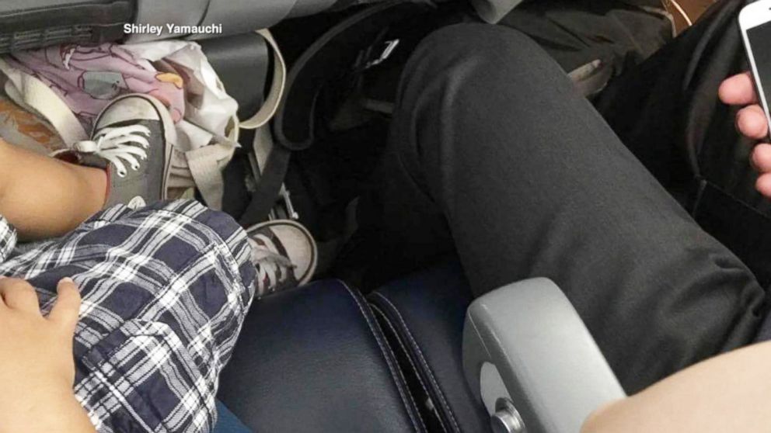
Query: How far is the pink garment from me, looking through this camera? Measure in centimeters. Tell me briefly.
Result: Close to 156 cm.
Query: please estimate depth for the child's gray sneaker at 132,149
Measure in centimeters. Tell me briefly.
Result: That's 158 cm.
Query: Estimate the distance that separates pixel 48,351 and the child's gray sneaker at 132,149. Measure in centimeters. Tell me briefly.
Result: 44 cm
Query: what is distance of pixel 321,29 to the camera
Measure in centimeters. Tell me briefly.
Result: Depth: 179 cm.
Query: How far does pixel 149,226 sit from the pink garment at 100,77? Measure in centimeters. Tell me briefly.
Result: About 28 cm, straight-line.
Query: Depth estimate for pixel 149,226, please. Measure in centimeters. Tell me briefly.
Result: Maybe 138 cm.
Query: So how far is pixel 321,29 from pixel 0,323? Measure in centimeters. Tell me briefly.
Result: 76 cm
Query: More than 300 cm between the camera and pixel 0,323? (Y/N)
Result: N
